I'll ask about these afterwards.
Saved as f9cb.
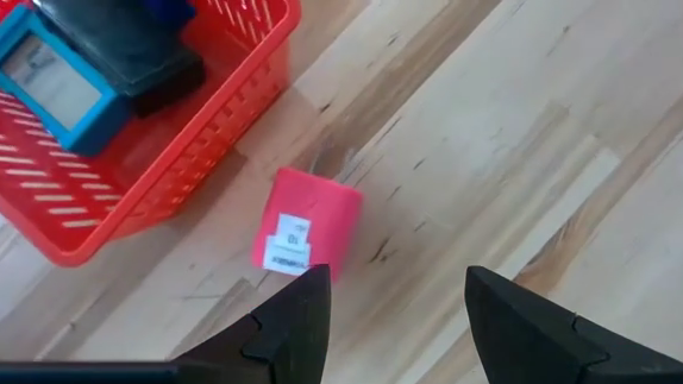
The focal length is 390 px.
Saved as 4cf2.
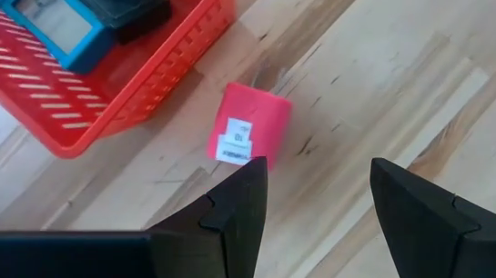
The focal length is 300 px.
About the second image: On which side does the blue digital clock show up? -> left
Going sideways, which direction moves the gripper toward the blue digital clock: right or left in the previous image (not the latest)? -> left
